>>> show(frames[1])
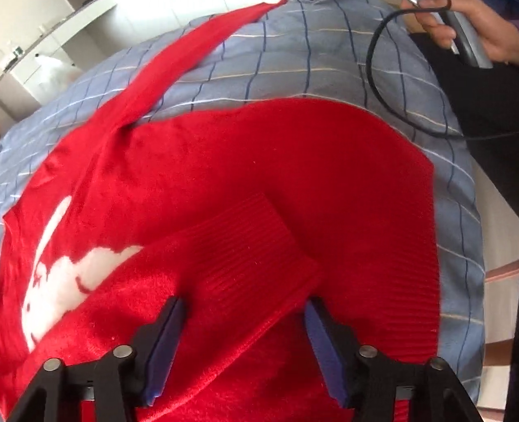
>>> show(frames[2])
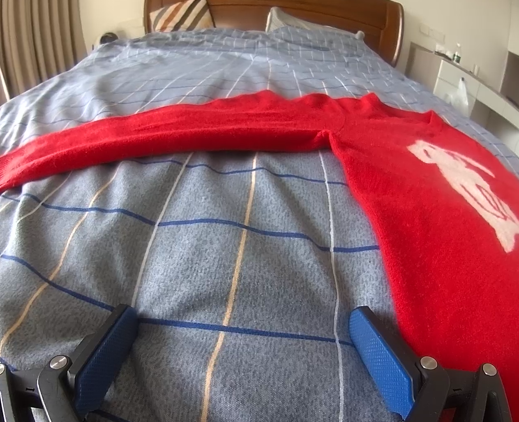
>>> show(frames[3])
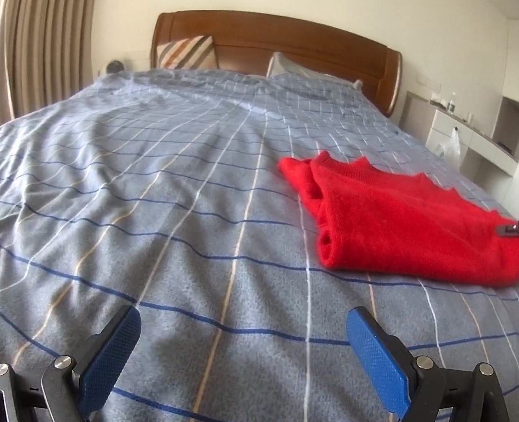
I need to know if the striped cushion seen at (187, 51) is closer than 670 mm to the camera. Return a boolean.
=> false
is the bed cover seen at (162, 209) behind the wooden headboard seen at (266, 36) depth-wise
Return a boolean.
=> false
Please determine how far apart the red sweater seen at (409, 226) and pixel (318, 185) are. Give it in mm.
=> 95 mm
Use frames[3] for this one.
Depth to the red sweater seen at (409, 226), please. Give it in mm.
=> 193 mm
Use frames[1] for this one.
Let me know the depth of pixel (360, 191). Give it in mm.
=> 137 mm
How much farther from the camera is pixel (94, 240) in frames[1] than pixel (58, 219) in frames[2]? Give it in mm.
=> 46 mm
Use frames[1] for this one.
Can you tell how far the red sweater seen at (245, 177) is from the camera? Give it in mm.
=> 152 mm
